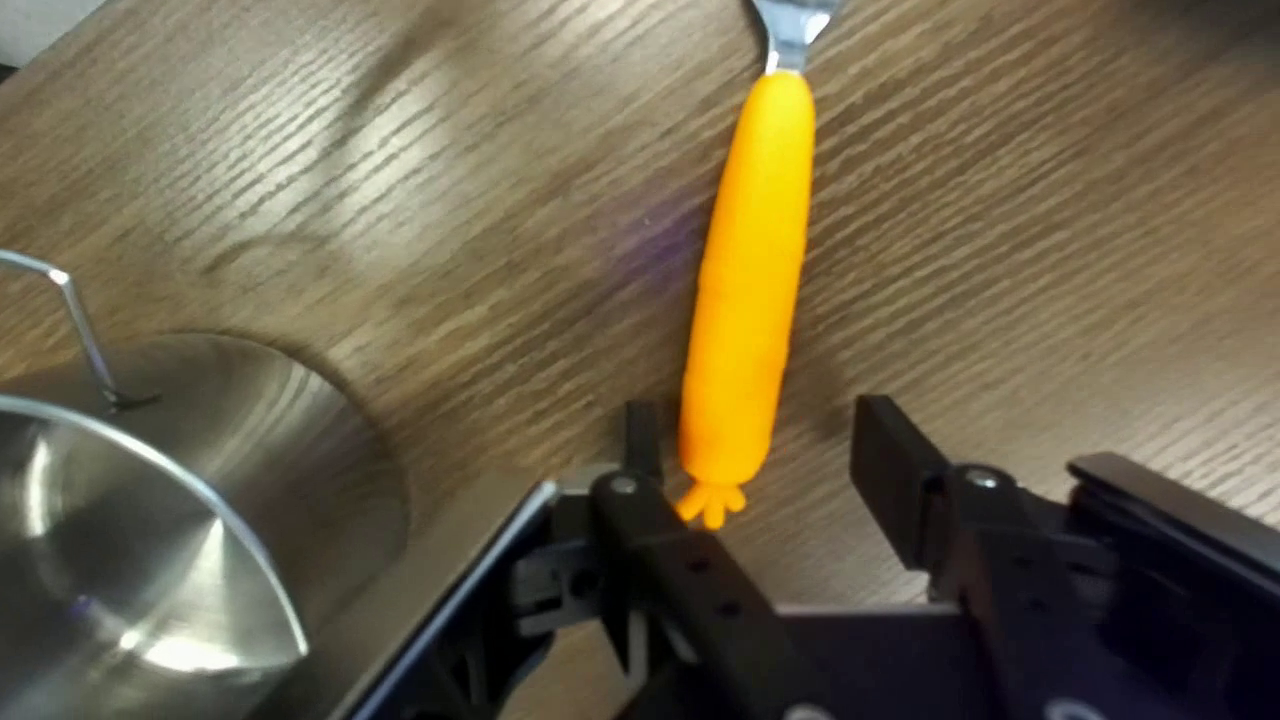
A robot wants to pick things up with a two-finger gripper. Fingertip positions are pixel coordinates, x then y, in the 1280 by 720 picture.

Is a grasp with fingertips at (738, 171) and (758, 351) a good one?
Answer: No

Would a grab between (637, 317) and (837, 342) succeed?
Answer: Yes

